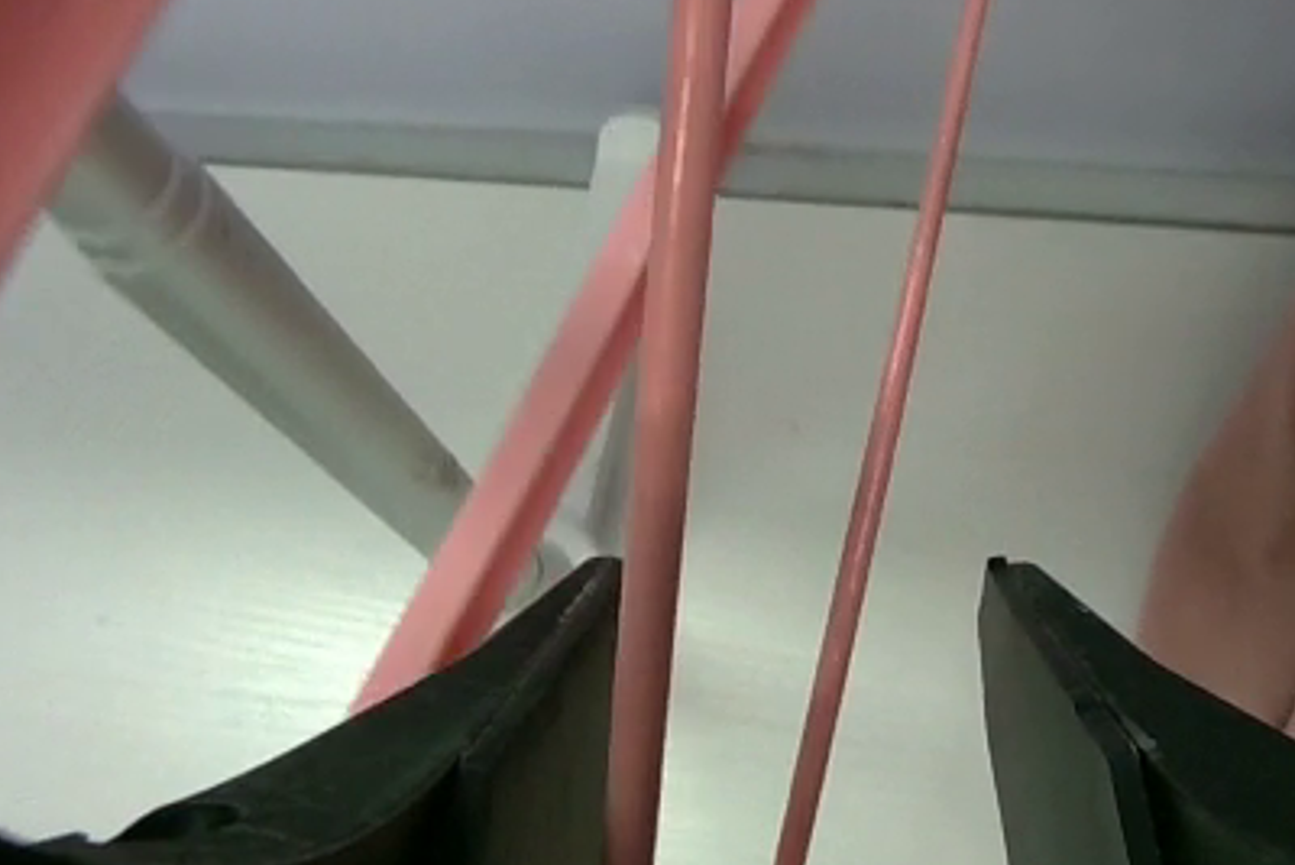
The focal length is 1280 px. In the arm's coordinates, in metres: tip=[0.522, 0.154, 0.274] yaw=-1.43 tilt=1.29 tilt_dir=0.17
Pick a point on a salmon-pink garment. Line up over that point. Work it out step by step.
Salmon-pink garment: at (1286, 568)
Going straight down, the gripper lands at: (892, 844)
Offset right in the picture ≈ 0.123 m
Offset up in the picture ≈ 0.076 m
Picture right, in the arm's axes = (cos(yaw), sin(yaw)) = (cos(-1.43), sin(-1.43)) = (0.140, -0.990)
Picture up, in the arm's axes = (-sin(yaw), cos(yaw)) = (0.990, 0.140)
Move = offset right * picture right + offset up * picture up = 0.123 * (0.140, -0.990) + 0.076 * (0.990, 0.140) = (0.092, -0.111) m
Goal = tip + move = (0.522, 0.154) + (0.092, -0.111) = (0.614, 0.043) m
Distance to move = sqrt(0.092^2 + (-0.111)^2) = 0.144 m
Lined up before moving (within 0.02 m)? 0.144 >= 0.02, so no
